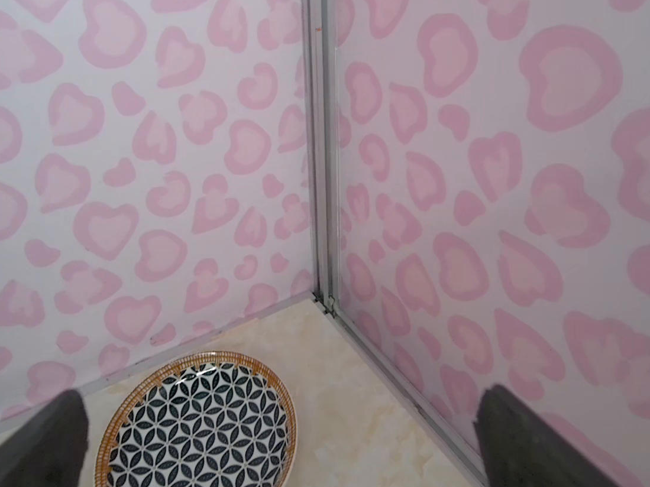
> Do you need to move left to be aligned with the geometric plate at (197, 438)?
yes
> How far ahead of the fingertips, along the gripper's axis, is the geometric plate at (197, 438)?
About 0.208 meters along the axis.
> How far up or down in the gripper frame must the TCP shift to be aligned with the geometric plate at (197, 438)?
Shift 0.333 meters down.
